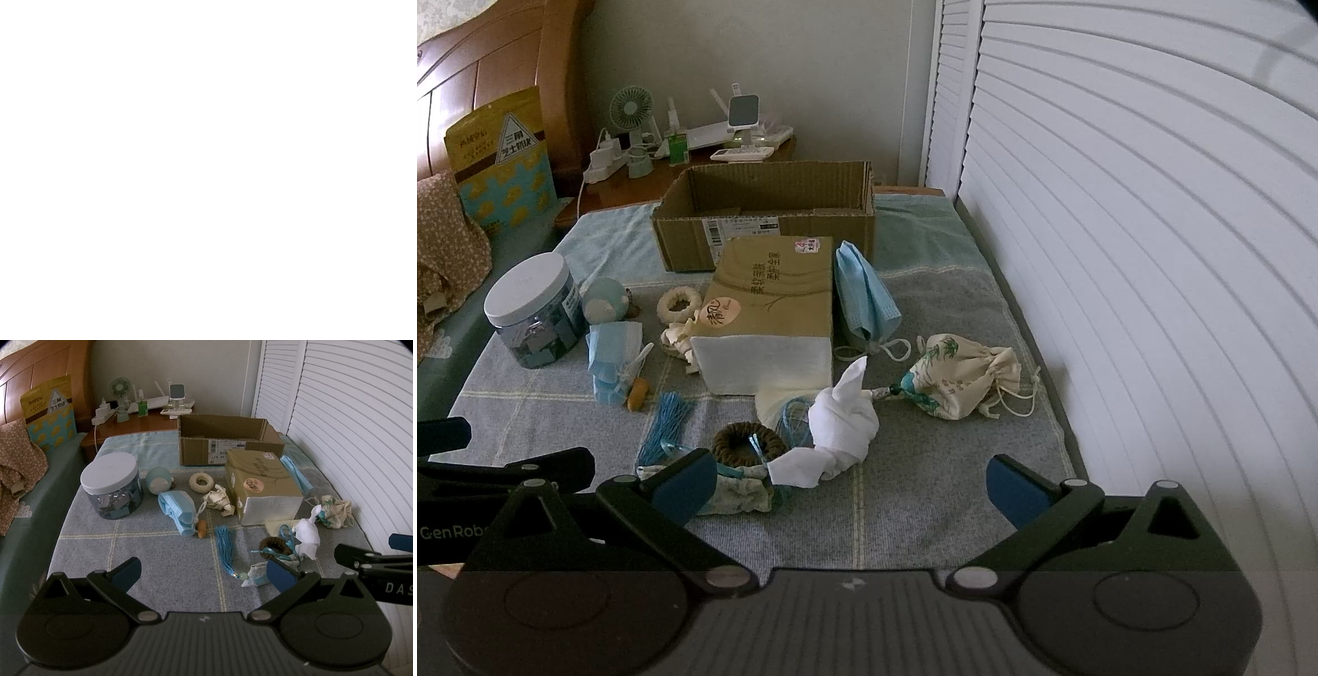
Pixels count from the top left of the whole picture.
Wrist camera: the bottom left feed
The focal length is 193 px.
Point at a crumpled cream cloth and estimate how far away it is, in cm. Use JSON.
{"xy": [219, 500], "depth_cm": 29.6}
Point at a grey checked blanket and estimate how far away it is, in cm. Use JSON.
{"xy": [160, 554], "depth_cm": 25.7}
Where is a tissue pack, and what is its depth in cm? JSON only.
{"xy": [260, 484], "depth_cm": 27.1}
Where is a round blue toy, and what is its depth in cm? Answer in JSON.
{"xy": [157, 479], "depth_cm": 30.7}
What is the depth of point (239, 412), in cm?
100.9
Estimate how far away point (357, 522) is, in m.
0.324
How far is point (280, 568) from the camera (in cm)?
11.3
